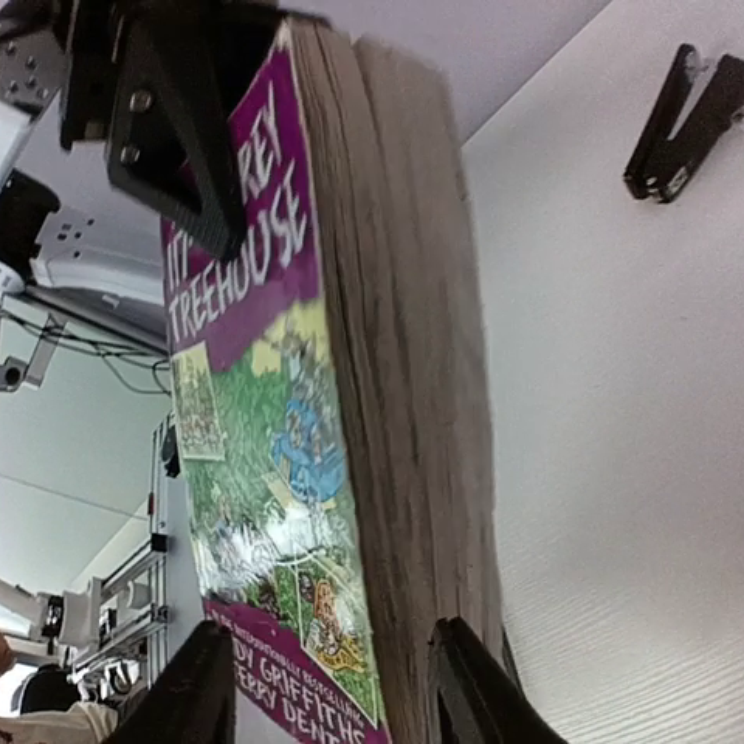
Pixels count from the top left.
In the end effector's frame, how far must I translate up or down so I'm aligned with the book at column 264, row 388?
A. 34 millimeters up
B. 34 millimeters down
A. 34 millimeters up
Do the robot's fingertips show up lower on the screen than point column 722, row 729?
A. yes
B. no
B. no
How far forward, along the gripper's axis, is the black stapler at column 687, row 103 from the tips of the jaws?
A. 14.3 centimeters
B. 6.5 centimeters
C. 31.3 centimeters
C. 31.3 centimeters
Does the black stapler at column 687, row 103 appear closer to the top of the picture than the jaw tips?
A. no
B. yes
B. yes
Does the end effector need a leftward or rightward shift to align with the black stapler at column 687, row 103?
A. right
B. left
A. right
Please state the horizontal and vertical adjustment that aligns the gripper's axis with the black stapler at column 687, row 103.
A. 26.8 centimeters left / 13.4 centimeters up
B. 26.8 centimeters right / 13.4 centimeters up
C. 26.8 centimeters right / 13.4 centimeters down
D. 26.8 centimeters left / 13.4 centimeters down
B. 26.8 centimeters right / 13.4 centimeters up
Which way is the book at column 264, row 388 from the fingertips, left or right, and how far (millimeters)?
18 millimeters left
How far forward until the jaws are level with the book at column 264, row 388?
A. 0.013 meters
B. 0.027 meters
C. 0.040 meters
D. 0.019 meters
C. 0.040 meters
